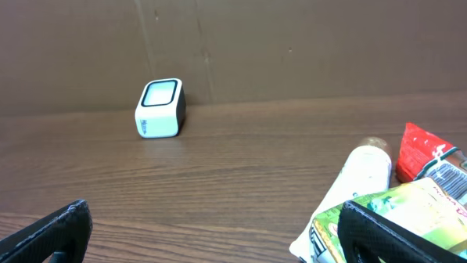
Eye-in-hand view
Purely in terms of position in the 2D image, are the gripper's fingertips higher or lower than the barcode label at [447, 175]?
lower
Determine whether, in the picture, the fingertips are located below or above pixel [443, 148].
below
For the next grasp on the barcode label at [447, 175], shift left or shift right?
right
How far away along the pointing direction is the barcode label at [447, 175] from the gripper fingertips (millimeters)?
146
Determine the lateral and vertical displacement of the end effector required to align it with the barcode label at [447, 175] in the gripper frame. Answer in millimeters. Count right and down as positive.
(243, 90)
